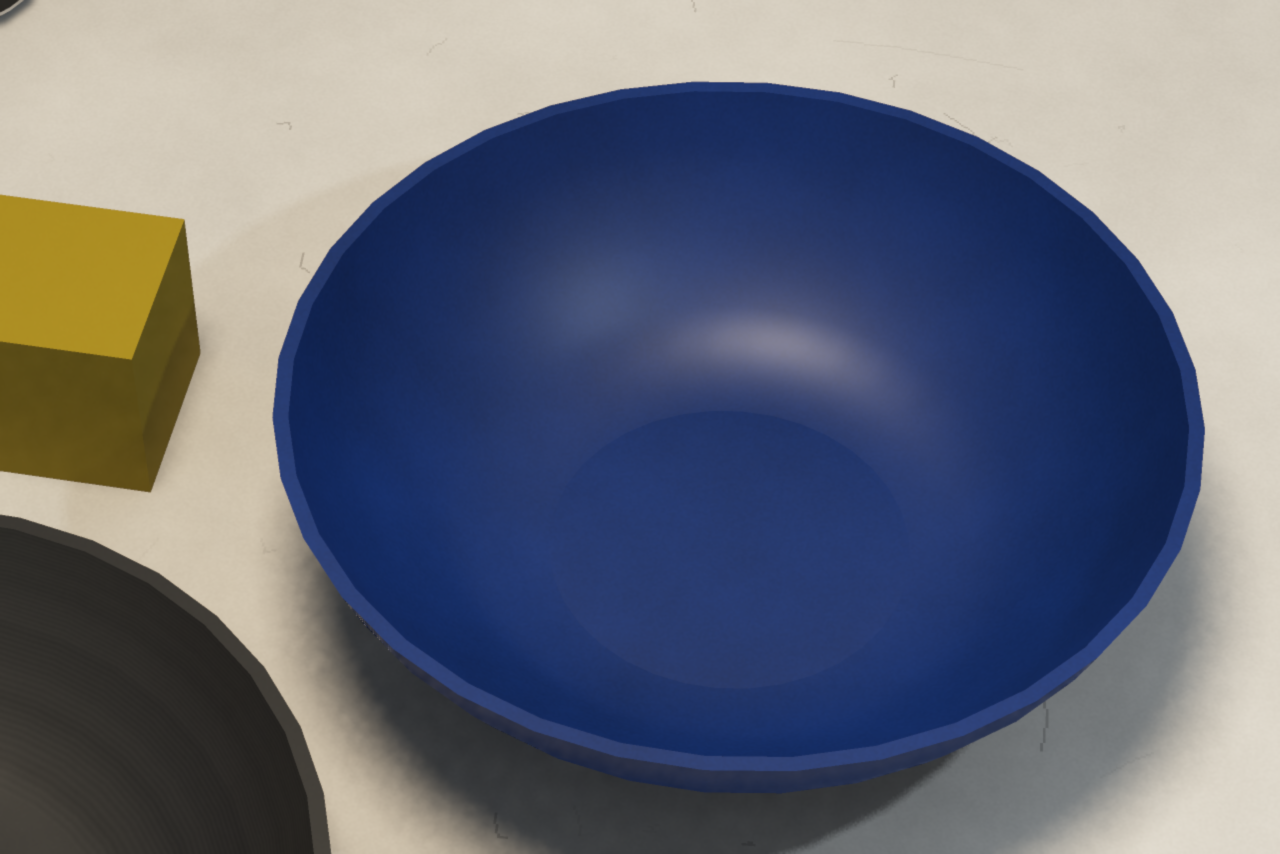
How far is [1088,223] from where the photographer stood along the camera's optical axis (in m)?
0.642

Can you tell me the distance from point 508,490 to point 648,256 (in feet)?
0.203

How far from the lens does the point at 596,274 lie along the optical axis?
67.2cm

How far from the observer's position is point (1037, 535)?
24.93 inches

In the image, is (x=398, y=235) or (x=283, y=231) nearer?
(x=398, y=235)

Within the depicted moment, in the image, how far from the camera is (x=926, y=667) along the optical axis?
2.034 feet

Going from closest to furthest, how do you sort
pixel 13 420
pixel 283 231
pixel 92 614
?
1. pixel 92 614
2. pixel 13 420
3. pixel 283 231

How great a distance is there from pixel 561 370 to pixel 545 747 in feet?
0.406

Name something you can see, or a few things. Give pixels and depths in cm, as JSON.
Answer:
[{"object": "bowl", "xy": [738, 433], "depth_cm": 66.3}]

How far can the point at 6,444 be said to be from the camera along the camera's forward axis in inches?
25.61

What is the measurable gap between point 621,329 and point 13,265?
4.96 inches

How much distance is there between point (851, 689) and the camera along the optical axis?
0.618m

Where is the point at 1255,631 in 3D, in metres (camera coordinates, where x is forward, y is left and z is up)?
(0.636, -0.122, -0.041)

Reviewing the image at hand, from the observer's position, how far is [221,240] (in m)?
0.703

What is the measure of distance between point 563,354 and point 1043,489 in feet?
0.342

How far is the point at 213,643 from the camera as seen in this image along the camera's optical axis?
587 mm

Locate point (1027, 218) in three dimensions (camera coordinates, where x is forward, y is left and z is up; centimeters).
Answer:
(65.3, -7.9, 4.2)

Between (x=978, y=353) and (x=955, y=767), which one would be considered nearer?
(x=955, y=767)
